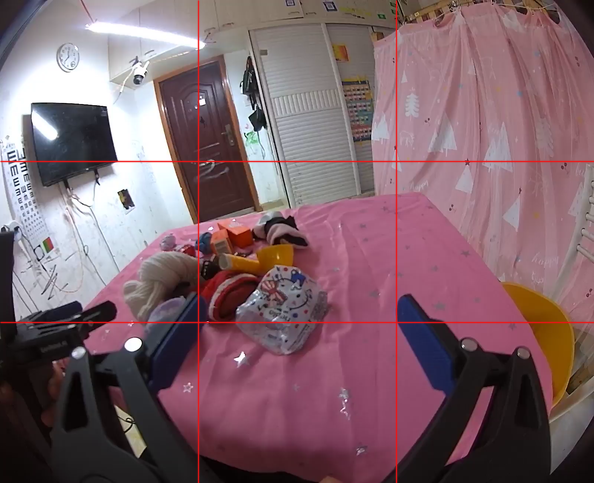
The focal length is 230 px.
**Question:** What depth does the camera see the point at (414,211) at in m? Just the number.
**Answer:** 0.33

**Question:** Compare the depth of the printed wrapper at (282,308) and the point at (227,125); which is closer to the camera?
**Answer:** printed wrapper at (282,308)

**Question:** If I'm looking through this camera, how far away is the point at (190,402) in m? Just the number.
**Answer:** 0.12

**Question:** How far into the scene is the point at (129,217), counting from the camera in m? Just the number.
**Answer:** 1.68

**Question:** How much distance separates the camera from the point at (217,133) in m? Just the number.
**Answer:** 2.43

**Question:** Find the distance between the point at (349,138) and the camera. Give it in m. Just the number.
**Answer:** 2.11

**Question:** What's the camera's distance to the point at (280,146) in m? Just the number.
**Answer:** 2.03

